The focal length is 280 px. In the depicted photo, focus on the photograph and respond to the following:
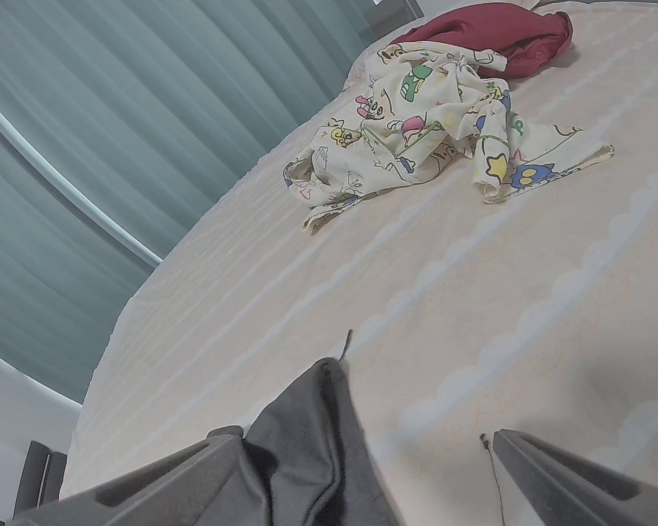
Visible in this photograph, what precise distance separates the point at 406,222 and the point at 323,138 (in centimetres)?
19.3

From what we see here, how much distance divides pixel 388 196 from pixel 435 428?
0.241 metres

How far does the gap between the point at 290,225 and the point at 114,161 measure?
4.531ft

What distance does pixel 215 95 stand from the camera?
4.083 feet

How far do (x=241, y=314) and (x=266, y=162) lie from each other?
0.782 metres

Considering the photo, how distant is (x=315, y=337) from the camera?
231 millimetres

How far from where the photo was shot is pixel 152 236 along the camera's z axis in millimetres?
1447

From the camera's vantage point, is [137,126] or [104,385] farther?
[137,126]

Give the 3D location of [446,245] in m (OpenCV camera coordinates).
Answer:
(0.089, -0.015, 0.204)

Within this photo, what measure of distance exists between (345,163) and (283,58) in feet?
4.356

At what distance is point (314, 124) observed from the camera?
926mm

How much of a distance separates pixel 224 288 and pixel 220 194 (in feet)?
3.859

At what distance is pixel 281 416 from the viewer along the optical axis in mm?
170

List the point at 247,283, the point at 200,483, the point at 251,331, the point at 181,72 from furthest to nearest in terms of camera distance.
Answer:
the point at 181,72, the point at 247,283, the point at 251,331, the point at 200,483

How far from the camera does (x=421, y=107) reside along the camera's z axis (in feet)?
0.857

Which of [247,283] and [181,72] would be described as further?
[181,72]

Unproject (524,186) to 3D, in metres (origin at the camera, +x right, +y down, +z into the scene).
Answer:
(0.148, -0.063, 0.185)

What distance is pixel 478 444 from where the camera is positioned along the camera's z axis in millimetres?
106

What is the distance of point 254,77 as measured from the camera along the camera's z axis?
1.261 metres

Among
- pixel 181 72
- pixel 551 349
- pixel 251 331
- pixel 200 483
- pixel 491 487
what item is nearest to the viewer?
pixel 200 483

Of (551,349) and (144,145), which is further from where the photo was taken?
(144,145)

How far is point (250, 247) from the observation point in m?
0.481

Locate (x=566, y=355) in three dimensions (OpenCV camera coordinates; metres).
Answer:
(0.117, 0.043, 0.105)
